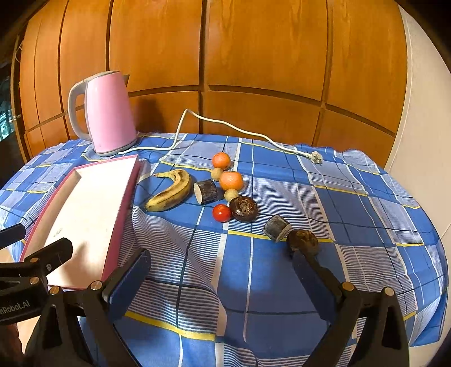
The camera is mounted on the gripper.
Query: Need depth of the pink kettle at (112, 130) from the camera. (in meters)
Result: Approximately 0.378 m.
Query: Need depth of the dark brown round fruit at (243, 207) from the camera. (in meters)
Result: Approximately 0.247 m.
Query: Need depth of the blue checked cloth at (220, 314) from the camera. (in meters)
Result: Approximately 0.125 m.
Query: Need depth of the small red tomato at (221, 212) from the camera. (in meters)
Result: Approximately 0.240 m.
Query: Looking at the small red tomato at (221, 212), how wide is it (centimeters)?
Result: Approximately 2.6 cm.
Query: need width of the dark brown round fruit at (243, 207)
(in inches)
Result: Approximately 1.5 in.
